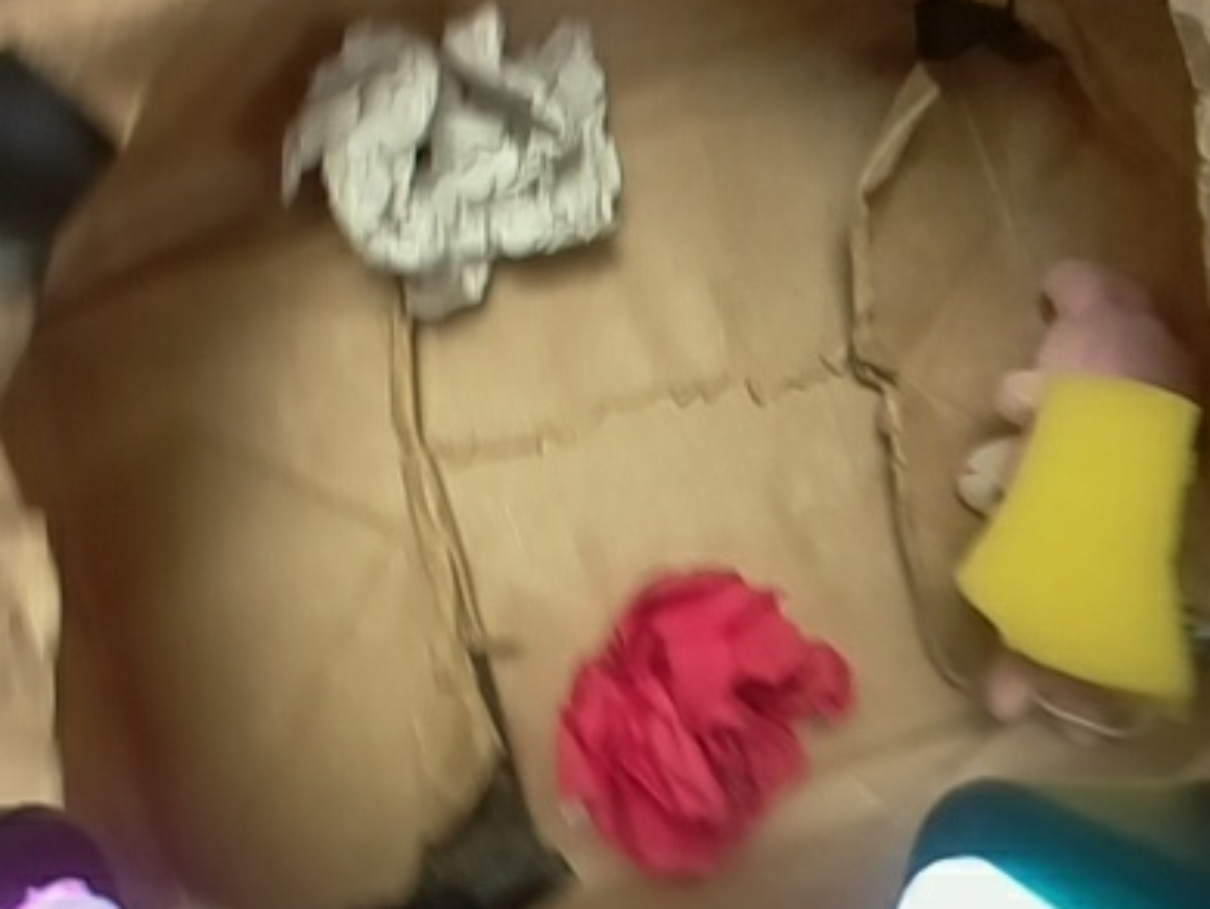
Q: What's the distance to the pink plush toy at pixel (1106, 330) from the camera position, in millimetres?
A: Roughly 229 millimetres.
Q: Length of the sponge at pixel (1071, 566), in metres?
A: Roughly 0.055 metres.
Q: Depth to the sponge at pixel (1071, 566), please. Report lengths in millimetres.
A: Roughly 182 millimetres.
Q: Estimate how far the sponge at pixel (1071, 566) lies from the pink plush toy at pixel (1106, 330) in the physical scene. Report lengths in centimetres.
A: Roughly 7.9 centimetres.
